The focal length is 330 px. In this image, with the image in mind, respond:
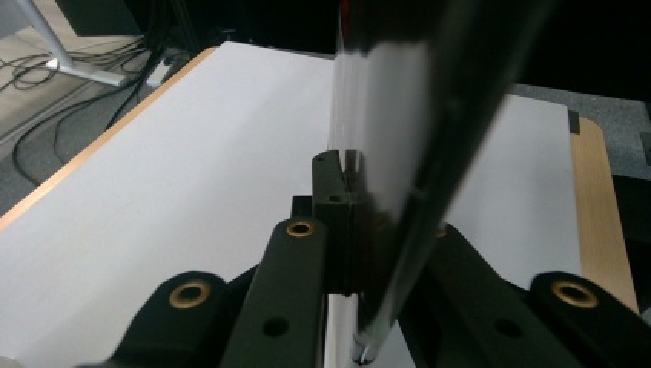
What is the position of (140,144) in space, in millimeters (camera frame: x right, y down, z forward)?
(-219, -47, 392)

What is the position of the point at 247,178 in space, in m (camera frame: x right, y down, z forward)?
(-0.082, -0.006, 0.353)

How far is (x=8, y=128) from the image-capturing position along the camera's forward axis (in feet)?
4.762

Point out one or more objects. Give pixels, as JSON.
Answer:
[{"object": "glossy pages", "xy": [399, 154]}]

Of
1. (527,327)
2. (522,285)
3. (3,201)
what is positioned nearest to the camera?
(527,327)

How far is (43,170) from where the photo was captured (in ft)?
4.211

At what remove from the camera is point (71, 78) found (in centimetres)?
169.6

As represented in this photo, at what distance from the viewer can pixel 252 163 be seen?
0.368 metres

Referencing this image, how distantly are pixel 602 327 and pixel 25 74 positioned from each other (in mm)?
2390

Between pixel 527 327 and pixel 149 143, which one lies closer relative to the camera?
pixel 527 327

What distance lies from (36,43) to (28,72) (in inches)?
12.86

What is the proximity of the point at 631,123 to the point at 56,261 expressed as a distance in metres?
2.006

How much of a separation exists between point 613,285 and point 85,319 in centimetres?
44.4

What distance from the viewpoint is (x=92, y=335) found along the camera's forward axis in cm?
25.6

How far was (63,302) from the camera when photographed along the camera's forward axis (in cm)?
27.2

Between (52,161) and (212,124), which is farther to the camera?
(52,161)

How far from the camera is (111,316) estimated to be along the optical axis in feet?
0.867

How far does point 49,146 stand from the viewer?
137.1cm
